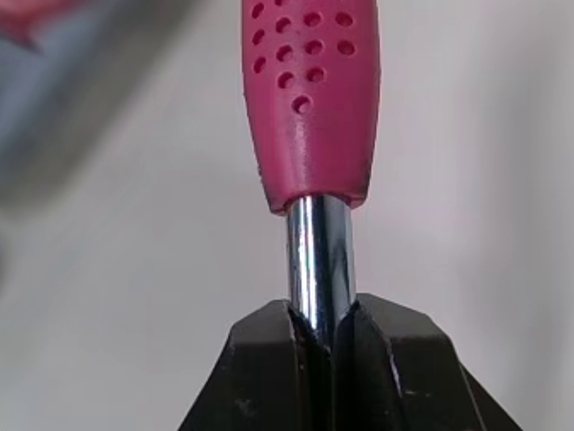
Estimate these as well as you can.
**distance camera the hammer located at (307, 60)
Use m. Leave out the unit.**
0.106

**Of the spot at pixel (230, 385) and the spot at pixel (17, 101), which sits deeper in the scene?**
spot at pixel (17, 101)

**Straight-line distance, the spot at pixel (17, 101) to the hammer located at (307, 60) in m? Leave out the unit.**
0.123

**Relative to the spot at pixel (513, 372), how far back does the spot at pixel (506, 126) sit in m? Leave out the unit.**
0.034

